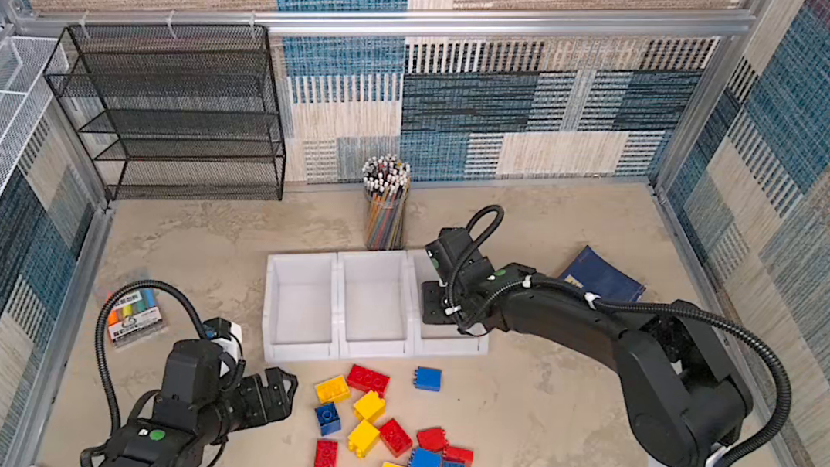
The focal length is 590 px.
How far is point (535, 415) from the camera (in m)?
0.918
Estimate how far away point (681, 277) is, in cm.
109.0
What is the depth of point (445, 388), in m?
0.953
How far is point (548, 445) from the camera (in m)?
0.888
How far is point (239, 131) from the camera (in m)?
1.160
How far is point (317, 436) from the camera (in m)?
0.896
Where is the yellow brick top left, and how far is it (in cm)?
(335, 391), 93.2 cm
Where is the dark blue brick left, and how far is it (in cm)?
(328, 416), 87.5 cm
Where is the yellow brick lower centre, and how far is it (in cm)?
(365, 435), 87.1 cm
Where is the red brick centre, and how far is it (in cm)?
(391, 434), 88.4 cm
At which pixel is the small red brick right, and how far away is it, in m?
(456, 453), 0.875 m
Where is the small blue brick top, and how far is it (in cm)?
(425, 379), 94.5 cm
